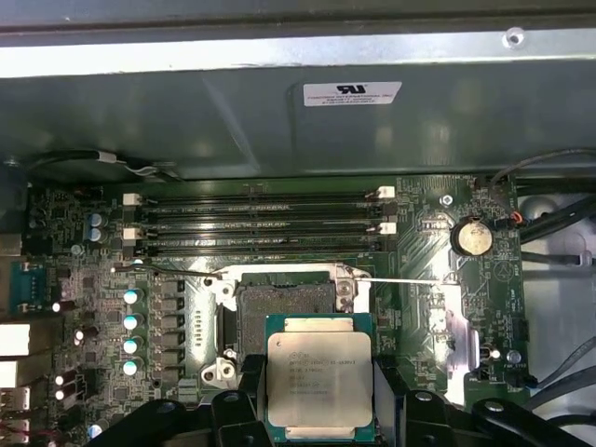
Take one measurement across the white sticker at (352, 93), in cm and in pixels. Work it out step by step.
Real span ≈ 3.0 cm
Endpoints: (303, 95), (396, 92)
Span in the image = sqrt((396 - 303)^2 + (95 - 92)^2) = 93 px
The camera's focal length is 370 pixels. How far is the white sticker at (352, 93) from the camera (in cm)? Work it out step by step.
Depth = focal length * real span / span in the image = 370 * 3.0 / 93 = 11.9 cm
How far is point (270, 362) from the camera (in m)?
0.153
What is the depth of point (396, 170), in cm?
22.2
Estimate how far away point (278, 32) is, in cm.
8.0
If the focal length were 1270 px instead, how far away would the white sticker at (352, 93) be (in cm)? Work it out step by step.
Depth = focal length * real span / span in the image = 1270 * 3.0 / 93 = 41.0 cm
